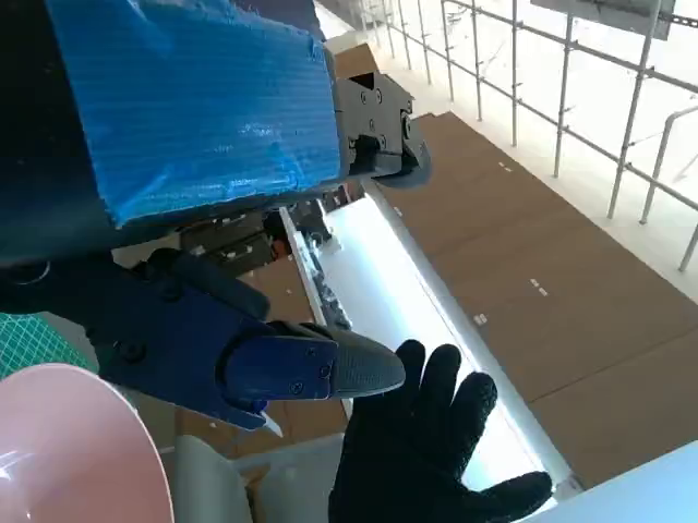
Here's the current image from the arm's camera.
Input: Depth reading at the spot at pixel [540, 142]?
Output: Approx. 3.19 meters
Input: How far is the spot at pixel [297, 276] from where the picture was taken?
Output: Approx. 2.63 meters
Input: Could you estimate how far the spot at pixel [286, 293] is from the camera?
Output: Approx. 2.55 meters
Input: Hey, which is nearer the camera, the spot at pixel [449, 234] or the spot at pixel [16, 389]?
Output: The spot at pixel [16, 389]
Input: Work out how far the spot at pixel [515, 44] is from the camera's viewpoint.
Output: Approx. 3.14 meters
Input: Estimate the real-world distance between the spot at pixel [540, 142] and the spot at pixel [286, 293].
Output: Approx. 2.21 meters
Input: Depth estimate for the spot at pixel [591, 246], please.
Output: Approx. 2.13 meters
